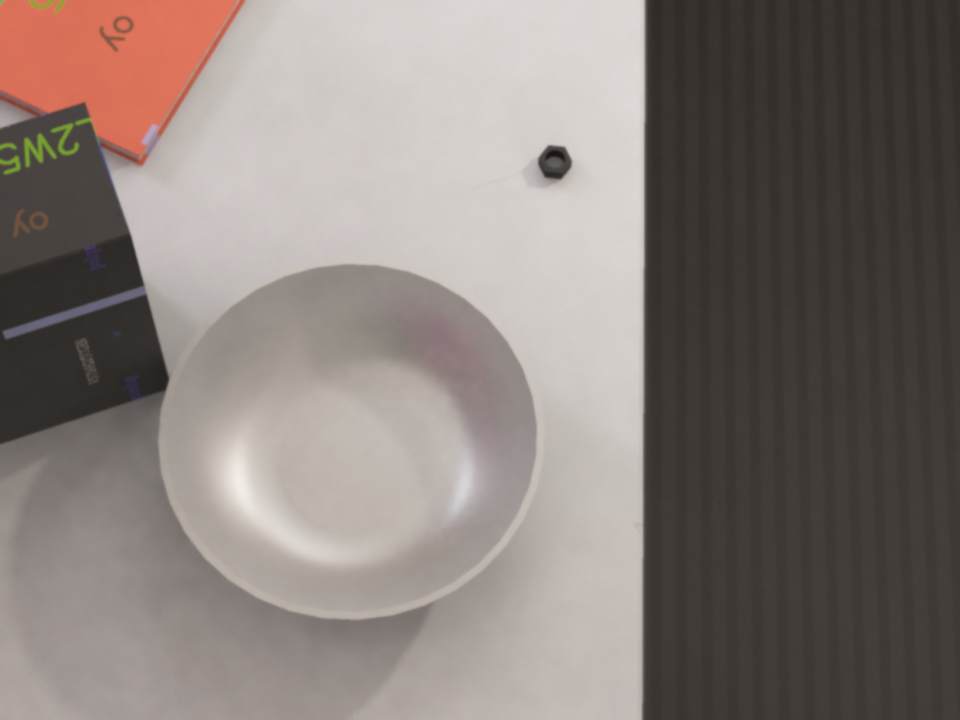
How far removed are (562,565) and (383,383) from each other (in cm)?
10.7

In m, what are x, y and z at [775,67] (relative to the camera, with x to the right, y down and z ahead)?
(0.220, -0.218, 1.826)

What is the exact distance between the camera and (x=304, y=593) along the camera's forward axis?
972 millimetres

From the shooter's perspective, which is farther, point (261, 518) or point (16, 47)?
point (16, 47)

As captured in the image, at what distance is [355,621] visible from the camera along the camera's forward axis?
0.991 m

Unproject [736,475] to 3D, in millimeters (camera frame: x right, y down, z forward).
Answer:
(178, 80, 1705)

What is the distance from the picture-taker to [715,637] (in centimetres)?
166.1

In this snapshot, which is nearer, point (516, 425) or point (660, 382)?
point (516, 425)

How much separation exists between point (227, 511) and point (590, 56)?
26.6 cm

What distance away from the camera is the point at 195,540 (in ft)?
3.154

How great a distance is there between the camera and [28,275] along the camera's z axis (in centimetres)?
88.6

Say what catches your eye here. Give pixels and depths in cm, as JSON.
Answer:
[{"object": "bowl", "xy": [351, 438], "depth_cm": 101.6}]

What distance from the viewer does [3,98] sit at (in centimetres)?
107.5

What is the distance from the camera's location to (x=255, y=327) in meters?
1.012

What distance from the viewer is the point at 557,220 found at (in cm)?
106.0

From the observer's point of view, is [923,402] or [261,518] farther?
[923,402]

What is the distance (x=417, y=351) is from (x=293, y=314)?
0.176 ft

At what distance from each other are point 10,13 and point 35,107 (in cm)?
4.6
